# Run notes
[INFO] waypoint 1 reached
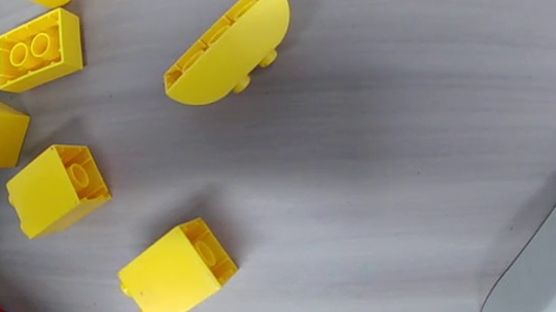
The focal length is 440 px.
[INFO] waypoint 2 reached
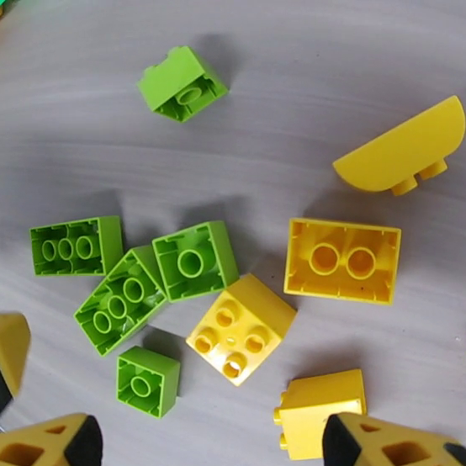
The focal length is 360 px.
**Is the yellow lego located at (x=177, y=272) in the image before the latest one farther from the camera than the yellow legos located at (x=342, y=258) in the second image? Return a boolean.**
true

